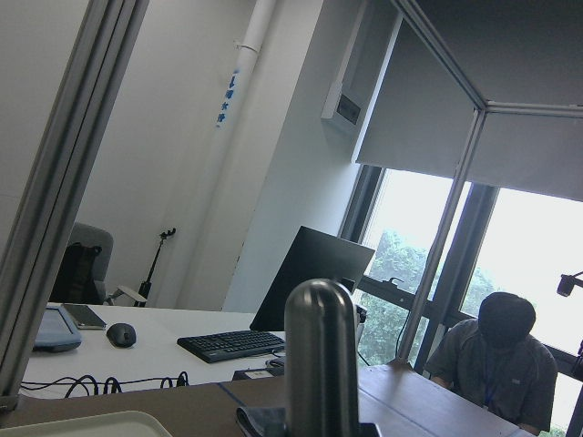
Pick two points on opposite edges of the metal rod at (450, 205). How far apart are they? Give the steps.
Real span ≈ 88.3 cm
Edge pixels: (400, 361), (481, 111)
Span in the image = √((481 − 400)² + (361 − 111)²) = 263 px
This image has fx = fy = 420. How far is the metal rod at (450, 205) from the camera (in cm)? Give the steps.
Distance = focal length × real span ÷ span in the image = 420 × 88.3 ÷ 263 = 141.0 cm
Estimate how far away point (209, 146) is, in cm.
280.4
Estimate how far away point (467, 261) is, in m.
2.726
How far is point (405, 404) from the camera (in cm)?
107.0
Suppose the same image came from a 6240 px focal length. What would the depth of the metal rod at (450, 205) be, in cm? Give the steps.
Distance = focal length × real span ÷ span in the image = 6240 × 88.3 ÷ 263 = 2095.0 cm
